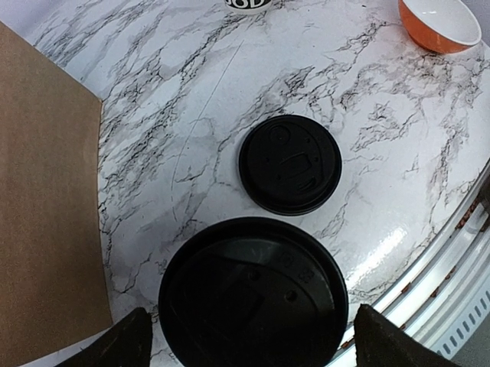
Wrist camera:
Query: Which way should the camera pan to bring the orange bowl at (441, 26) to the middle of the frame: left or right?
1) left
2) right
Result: 2
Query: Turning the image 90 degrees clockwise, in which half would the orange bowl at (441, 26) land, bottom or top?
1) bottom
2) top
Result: 1
